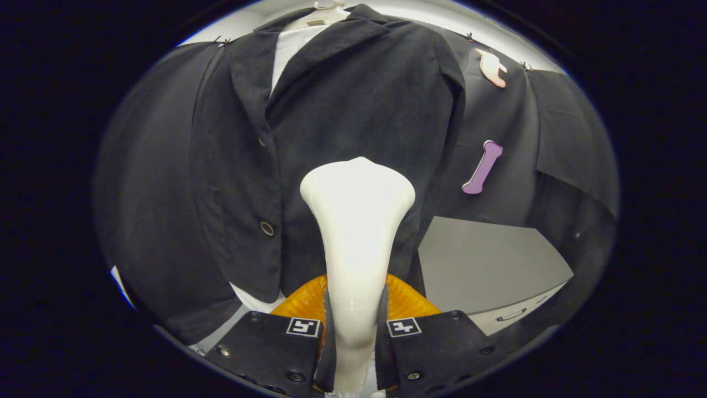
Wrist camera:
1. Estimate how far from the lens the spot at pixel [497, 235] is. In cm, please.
roughly 38.6cm
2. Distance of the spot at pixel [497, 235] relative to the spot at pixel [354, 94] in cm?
roughly 50.6cm
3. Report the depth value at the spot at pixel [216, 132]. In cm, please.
roughly 16.1cm
